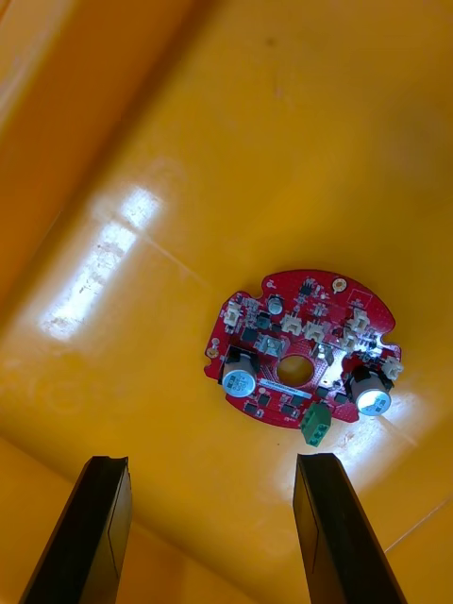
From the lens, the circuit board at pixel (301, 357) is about 18.8 centimeters away.
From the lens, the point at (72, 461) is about 21.8 centimeters away.
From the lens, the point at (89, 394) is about 20.5 centimeters away.
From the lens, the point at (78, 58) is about 11.7 centimeters away.
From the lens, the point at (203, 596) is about 22.1 centimeters away.
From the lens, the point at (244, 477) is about 21.6 centimeters away.
